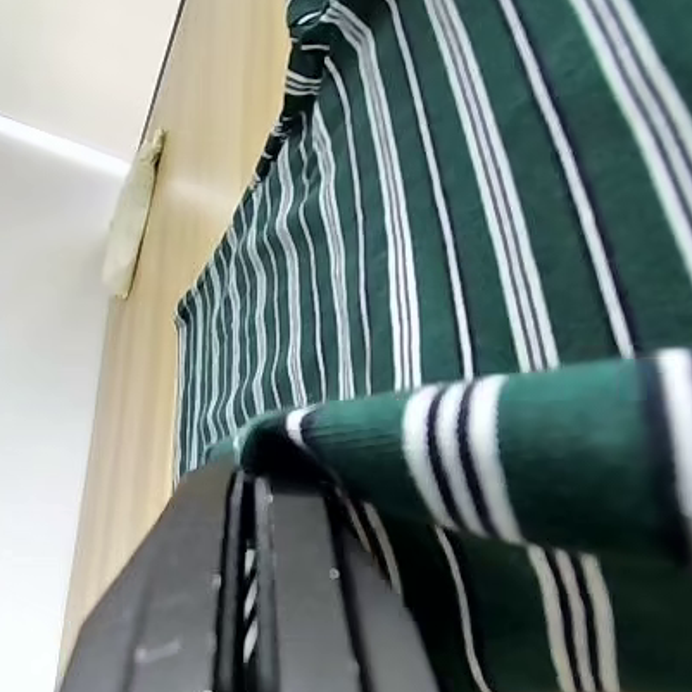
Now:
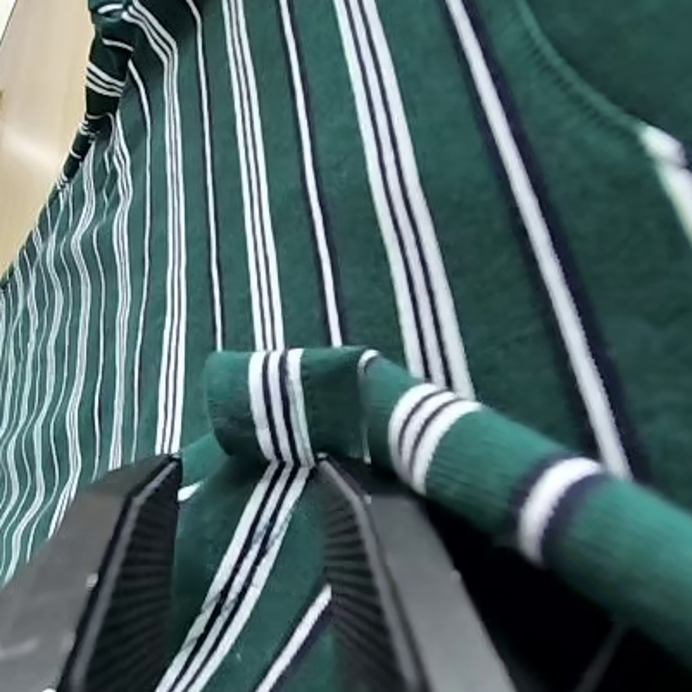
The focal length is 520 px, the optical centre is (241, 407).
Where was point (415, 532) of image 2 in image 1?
on the gripper
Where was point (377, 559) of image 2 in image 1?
on the gripper
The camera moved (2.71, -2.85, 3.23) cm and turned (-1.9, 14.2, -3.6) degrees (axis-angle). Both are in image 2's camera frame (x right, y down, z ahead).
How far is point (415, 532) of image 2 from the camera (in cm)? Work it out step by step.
In image 1: it moves with the camera, so can't triangulate
Depth: about 6.3 cm
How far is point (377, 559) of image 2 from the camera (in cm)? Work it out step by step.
In image 1: it moves with the camera, so can't triangulate
Depth: about 6.0 cm
